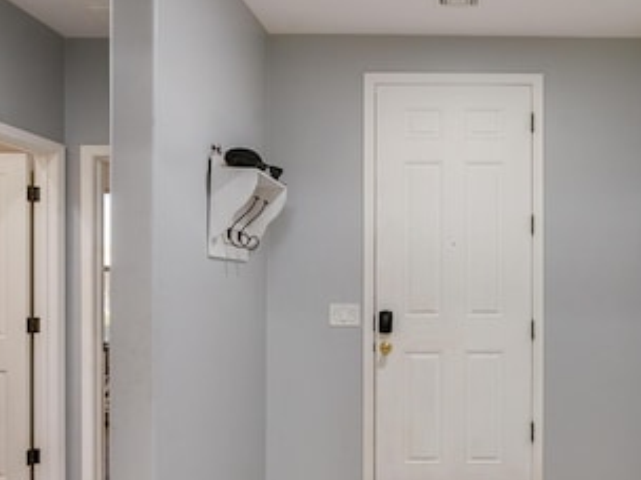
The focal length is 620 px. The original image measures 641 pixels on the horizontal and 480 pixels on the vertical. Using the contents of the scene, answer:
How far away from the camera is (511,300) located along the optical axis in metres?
3.29

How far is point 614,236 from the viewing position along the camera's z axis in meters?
3.17

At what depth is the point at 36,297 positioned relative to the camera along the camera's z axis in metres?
3.74

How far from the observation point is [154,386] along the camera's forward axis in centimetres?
224

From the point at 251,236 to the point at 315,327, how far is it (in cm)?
71

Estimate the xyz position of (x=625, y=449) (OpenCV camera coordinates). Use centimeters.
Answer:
(168, 116, 313)

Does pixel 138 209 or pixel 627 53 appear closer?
pixel 138 209

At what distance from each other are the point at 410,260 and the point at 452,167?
22.5 inches

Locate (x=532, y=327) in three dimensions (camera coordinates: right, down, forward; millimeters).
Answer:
(1178, 488, 3256)

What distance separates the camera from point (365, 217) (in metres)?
3.46

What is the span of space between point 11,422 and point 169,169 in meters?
2.12

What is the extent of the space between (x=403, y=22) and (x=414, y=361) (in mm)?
1841

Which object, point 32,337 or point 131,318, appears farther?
point 32,337

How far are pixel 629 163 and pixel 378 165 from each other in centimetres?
141

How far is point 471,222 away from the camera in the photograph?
3338 mm

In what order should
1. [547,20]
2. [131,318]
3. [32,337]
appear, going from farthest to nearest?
[32,337] → [547,20] → [131,318]

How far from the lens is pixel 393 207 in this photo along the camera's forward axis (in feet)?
11.3

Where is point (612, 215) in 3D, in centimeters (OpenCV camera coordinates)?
(163, -14, 318)

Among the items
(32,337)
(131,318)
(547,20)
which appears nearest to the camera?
(131,318)

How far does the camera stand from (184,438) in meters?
2.49

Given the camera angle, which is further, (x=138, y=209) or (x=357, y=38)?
(x=357, y=38)

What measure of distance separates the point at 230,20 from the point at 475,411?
2358 millimetres

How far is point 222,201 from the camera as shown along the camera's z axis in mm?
2738
